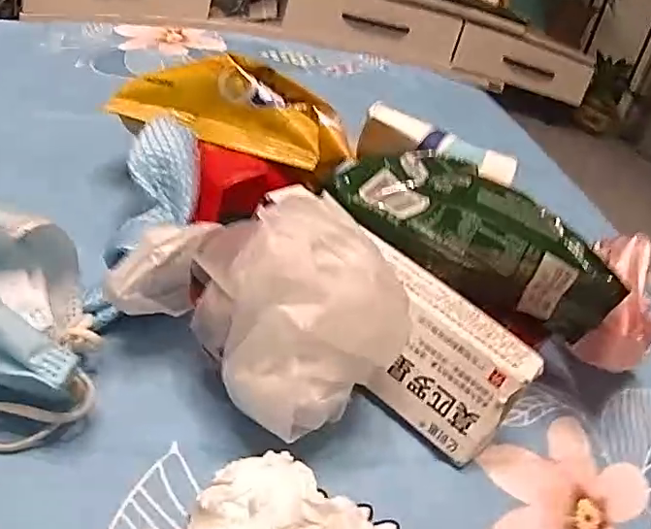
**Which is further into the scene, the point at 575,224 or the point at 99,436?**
point at 575,224

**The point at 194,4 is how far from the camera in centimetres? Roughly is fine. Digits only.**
174

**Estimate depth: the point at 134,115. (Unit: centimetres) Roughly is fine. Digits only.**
29

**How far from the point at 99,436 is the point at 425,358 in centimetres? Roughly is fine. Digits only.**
12

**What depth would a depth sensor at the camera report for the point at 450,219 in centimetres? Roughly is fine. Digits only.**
25

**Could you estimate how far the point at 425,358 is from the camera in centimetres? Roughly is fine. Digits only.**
21

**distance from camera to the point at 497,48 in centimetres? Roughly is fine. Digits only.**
202

